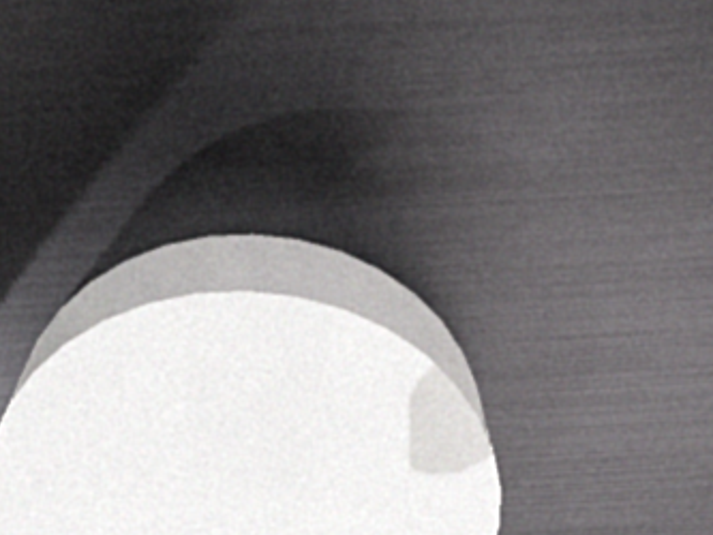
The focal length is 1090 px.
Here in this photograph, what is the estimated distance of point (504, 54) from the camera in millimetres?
114

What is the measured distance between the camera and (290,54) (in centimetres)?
11.3

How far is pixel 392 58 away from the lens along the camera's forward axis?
0.114 meters

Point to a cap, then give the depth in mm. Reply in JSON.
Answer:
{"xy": [236, 461], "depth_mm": 119}

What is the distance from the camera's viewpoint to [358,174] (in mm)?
120

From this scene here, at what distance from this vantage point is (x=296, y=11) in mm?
111

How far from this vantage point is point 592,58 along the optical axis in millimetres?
115
